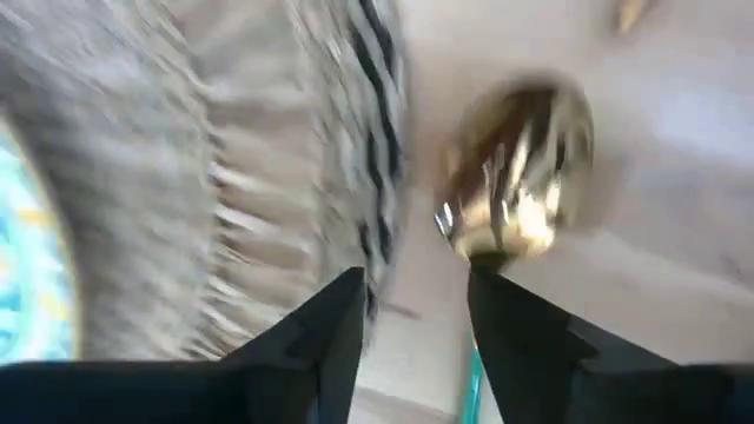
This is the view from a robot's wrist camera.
1. the 3d offset from hand to the spoon at [517, 190] in hand frame
A) 2.9 cm to the right; 2.3 cm up; 0.9 cm forward
B) 2.9 cm to the left; 2.3 cm up; 0.9 cm forward
C) 2.9 cm to the right; 2.3 cm down; 0.9 cm forward
D) 2.9 cm to the left; 2.3 cm down; 0.9 cm forward
A) 2.9 cm to the right; 2.3 cm up; 0.9 cm forward
